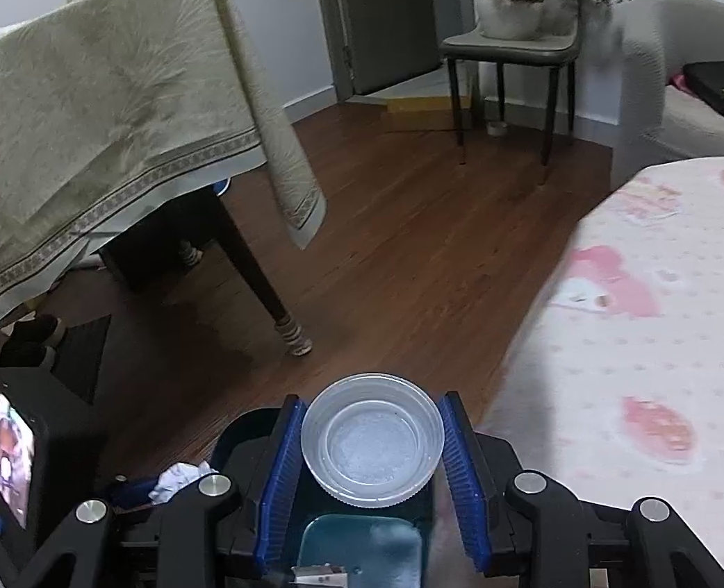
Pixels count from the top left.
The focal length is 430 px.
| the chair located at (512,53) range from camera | 103.5 cm. |
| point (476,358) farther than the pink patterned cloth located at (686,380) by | 66.4 cm. |
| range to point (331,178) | 144.5 cm. |
